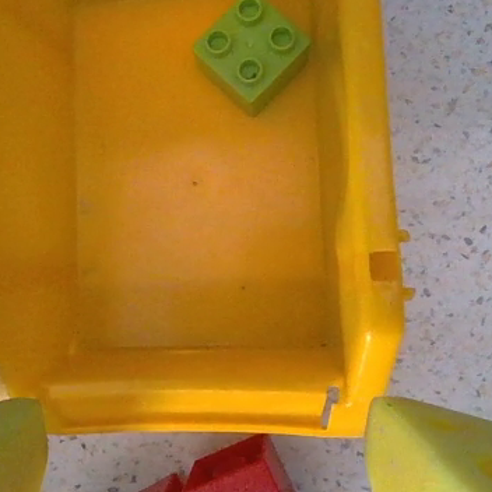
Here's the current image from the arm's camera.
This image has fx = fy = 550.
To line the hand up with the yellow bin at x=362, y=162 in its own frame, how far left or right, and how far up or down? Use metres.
0.040 metres to the right, then 0.025 metres up

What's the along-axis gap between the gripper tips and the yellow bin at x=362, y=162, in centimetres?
6.1 centimetres

